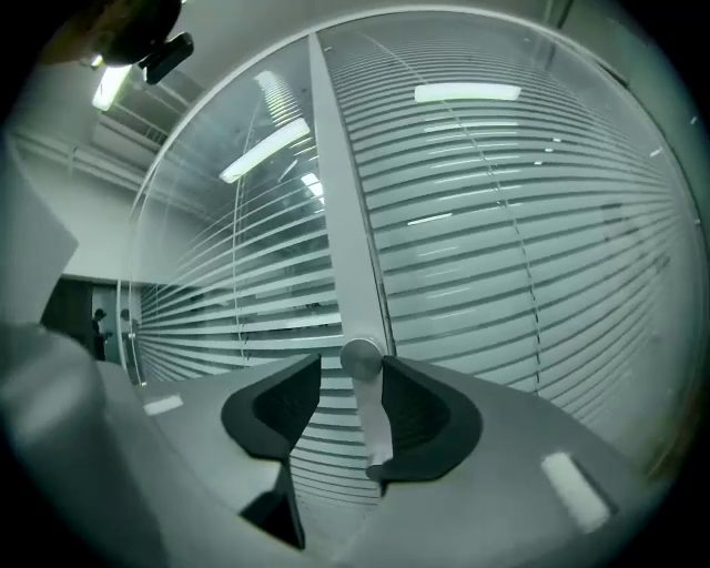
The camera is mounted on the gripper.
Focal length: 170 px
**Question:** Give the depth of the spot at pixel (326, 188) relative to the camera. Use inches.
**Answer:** about 6.1 in

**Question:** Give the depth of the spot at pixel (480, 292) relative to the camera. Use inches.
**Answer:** about 5.4 in

